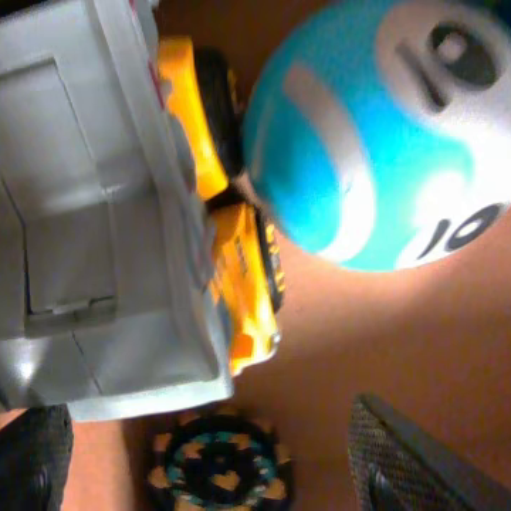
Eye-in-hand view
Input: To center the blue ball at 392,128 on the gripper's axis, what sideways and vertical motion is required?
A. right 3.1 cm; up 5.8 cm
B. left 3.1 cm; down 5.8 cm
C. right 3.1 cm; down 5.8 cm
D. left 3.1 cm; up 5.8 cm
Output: A.
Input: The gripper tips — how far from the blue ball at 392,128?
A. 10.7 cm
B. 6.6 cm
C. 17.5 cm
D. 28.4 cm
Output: B.
